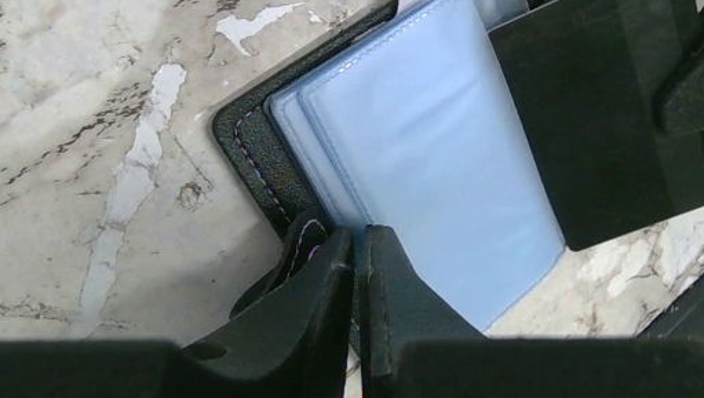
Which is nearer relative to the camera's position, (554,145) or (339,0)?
(339,0)

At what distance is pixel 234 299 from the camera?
0.149 meters

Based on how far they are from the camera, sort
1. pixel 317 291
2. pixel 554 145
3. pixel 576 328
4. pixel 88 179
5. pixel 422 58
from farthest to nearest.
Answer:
pixel 576 328, pixel 554 145, pixel 422 58, pixel 88 179, pixel 317 291

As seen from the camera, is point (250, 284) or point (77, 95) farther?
point (250, 284)

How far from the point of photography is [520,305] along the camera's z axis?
0.660 ft

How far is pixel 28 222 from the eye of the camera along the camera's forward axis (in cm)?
12.2

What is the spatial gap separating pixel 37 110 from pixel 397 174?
0.080 m

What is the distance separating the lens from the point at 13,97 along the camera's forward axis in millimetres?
114

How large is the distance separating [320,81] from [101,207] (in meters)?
0.054

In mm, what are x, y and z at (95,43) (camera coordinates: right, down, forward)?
(-50, -31, 119)

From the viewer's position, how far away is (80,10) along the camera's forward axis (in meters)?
0.116

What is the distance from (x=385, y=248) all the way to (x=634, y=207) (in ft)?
0.317

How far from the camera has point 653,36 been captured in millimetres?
154

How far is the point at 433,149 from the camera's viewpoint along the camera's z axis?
154 millimetres

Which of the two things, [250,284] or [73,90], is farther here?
[250,284]

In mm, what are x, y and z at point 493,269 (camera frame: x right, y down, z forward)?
(42, 21, 177)

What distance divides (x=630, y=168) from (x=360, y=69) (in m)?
0.090

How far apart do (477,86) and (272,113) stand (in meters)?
0.056

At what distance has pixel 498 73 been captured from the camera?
0.522 ft

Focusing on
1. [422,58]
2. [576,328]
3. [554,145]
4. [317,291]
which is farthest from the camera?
[576,328]

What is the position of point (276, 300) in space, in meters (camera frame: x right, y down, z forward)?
(-0.012, 0.016, 0.097)

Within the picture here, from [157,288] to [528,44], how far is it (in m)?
0.112

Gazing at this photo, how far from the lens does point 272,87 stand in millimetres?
137
